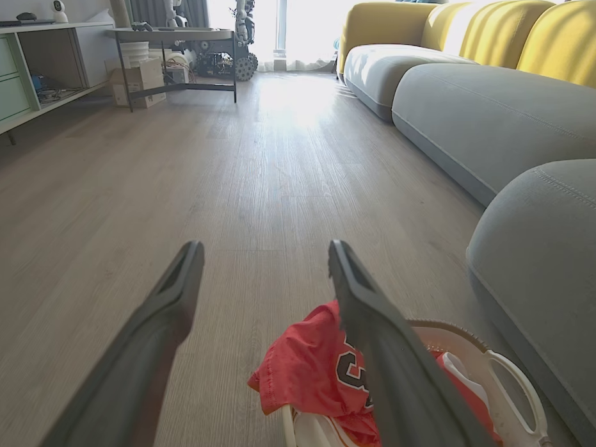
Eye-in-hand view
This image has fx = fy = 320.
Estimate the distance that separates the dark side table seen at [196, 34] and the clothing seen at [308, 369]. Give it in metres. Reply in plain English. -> The Euclidean distance from the dark side table seen at [196, 34] to the clothing seen at [308, 369] measures 2.17 m.
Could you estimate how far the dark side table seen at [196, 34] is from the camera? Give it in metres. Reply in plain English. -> The camera is separated from the dark side table seen at [196, 34] by 1.93 m.
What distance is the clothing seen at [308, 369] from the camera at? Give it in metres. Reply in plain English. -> In camera coordinates, the clothing seen at [308, 369] has a depth of 0.43 m.
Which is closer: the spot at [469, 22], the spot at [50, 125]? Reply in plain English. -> The spot at [469, 22] and the spot at [50, 125] differ in depth, and the closer of them is the spot at [50, 125].
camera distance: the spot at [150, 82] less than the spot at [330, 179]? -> No
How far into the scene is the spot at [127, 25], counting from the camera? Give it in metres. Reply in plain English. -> The spot at [127, 25] lies at roughly 2.30 m from the camera.
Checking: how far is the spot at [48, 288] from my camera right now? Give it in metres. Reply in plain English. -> The depth of the spot at [48, 288] is 0.70 m.
